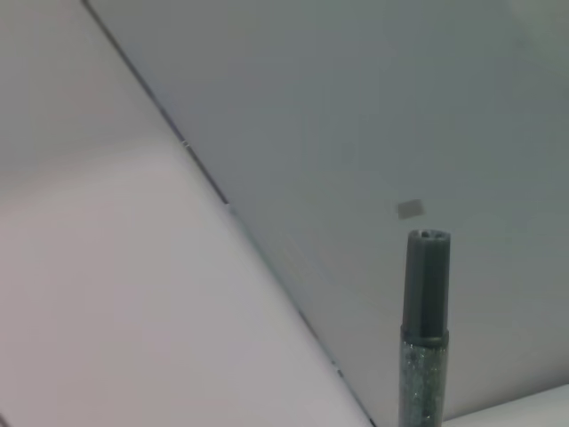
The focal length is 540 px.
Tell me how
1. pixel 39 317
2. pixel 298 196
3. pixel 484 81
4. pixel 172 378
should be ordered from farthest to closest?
pixel 298 196 → pixel 484 81 → pixel 172 378 → pixel 39 317

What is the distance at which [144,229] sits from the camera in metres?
0.561

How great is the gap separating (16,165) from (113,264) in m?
0.118

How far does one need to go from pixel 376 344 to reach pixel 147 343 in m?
0.323

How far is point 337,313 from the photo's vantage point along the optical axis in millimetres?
694

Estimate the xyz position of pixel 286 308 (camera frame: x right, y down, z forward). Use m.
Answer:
(0.011, 0.122, 0.709)

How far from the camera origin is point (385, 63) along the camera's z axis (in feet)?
1.945

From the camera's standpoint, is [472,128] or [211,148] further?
[211,148]

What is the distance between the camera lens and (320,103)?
62.2 cm

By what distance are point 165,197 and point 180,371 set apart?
0.688 feet

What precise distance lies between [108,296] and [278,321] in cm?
26.8

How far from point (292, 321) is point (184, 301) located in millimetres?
200

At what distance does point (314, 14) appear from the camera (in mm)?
597

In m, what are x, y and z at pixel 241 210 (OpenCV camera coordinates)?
(-0.047, -0.007, 0.687)

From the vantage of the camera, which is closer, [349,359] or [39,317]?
[39,317]

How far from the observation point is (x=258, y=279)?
69.7cm

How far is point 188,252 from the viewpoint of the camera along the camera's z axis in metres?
0.602

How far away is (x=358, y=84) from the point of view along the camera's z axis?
60.6 centimetres

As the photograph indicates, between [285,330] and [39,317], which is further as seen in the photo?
[285,330]

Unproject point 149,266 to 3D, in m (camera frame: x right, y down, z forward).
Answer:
(-0.127, 0.051, 0.538)

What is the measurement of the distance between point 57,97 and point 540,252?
1.784ft

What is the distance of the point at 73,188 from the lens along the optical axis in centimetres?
50.8

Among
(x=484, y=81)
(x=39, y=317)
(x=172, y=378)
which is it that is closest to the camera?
(x=39, y=317)
